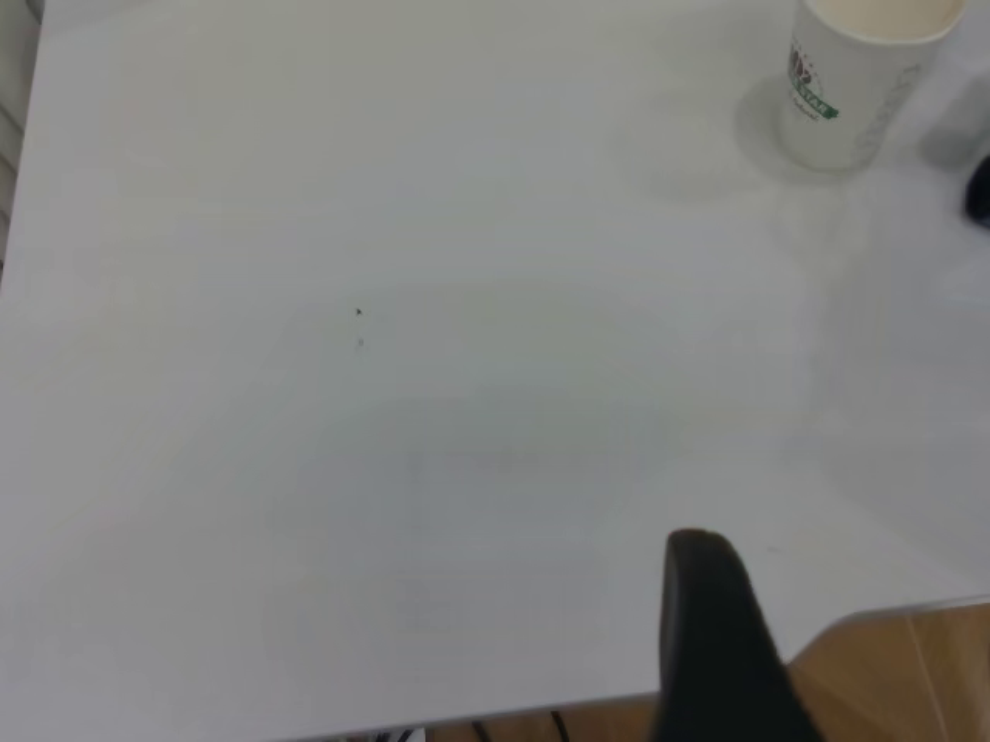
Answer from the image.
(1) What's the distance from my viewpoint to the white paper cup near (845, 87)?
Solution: Its depth is about 50.4 centimeters.
